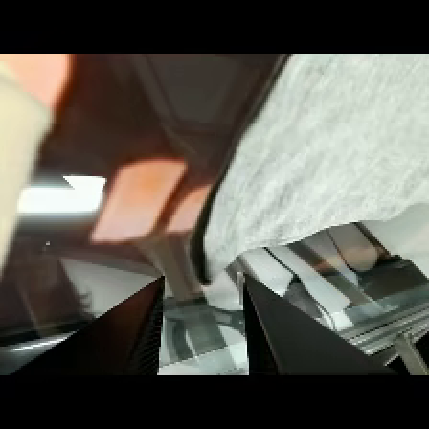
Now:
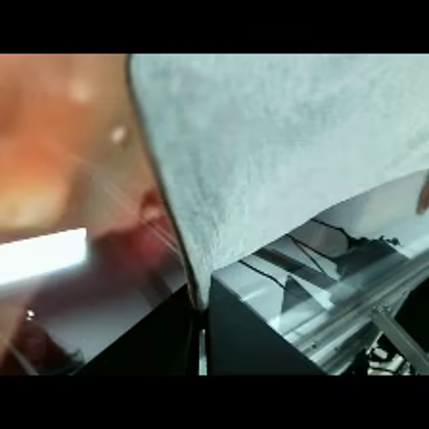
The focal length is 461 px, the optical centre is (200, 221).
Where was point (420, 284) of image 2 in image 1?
out of view
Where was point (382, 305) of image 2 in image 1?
[408, 331]
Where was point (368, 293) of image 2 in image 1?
[395, 316]
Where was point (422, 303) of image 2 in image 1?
out of view
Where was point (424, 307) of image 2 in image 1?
out of view
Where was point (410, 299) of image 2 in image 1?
out of view
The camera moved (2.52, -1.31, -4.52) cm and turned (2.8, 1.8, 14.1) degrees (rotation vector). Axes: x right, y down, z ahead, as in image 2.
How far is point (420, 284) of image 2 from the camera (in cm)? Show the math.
Same point in image 1: out of view, so can't triangulate
Depth by eye ≈ 72.7 cm
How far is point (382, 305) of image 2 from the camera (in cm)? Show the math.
Same point in image 1: (408, 331)
Lens distortion: small
Without the rotation = (408, 331) rotated by (-2.8, -1.8, -14.1) degrees = (416, 301)
Shift in x = 416 - 382 = 34 px
Pixels from centre = 416 - 200 = 216 px
Depth = (focal length · move right - pixels from centre · move ahead) / shift = (461 · 2.52 - 216 · (-4.52)) / 34 = (1161.72 - (-976.32)) / 34 = 2138.04 / 34 = 62.9 cm
